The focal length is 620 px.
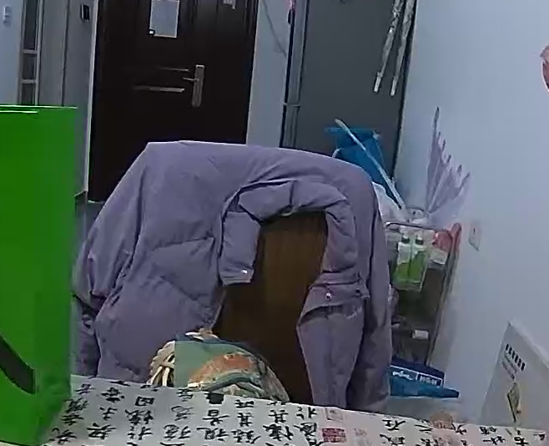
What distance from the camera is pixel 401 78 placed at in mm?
3037

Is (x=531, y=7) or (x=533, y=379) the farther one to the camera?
(x=531, y=7)

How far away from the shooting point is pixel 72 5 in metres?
4.165

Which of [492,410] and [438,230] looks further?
[438,230]

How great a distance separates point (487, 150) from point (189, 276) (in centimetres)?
115.2

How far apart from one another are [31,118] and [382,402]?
1026mm

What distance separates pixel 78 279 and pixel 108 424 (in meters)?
0.706

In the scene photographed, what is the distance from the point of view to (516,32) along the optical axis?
1.688 m

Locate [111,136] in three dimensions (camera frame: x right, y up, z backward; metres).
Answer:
(-1.279, 0.715, -4.869)

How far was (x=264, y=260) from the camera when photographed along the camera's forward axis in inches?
46.95

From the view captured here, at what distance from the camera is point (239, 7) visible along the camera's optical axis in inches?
185.29

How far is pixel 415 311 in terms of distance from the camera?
2120 mm

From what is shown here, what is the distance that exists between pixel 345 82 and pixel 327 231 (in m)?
2.045

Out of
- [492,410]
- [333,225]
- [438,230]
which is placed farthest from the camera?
[438,230]

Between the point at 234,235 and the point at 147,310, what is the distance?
211 millimetres

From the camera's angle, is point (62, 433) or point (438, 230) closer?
point (62, 433)

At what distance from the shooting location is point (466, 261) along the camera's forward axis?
6.355 ft

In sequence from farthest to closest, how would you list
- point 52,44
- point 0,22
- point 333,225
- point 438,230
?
point 52,44
point 0,22
point 438,230
point 333,225

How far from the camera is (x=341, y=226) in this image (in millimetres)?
1118

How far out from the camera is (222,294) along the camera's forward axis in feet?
3.860

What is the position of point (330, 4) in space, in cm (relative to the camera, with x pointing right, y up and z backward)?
(30.4, 108.1, -295.7)

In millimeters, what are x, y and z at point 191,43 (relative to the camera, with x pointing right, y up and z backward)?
(-606, 1423, -4765)

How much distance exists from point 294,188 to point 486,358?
853 mm
